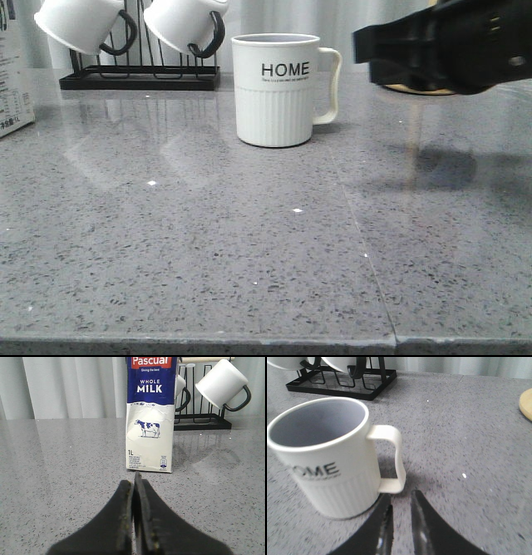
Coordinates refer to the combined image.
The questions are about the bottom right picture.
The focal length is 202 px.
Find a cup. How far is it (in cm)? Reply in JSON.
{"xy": [329, 456], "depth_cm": 14.1}
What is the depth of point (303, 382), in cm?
49.4
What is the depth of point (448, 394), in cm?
38.1
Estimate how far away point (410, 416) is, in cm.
33.4
